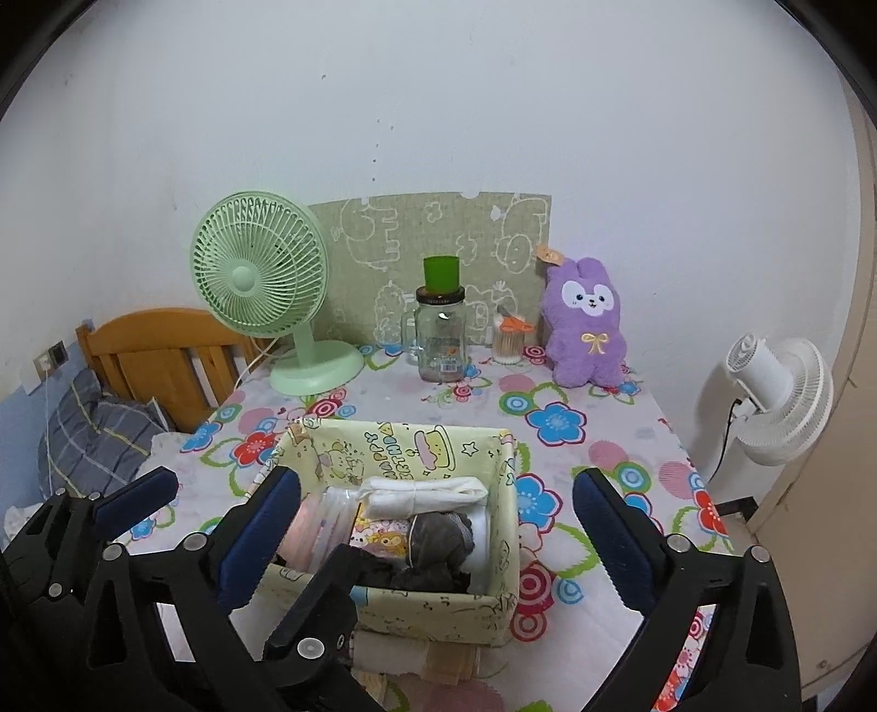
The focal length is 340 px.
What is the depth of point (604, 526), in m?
0.09
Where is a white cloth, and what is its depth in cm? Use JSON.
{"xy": [388, 498], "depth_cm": 21.9}
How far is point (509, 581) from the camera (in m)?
0.16
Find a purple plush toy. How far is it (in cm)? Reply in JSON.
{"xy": [586, 349], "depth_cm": 47.0}
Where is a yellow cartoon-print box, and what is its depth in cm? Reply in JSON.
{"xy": [330, 453], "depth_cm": 30.5}
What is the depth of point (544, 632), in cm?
19.8
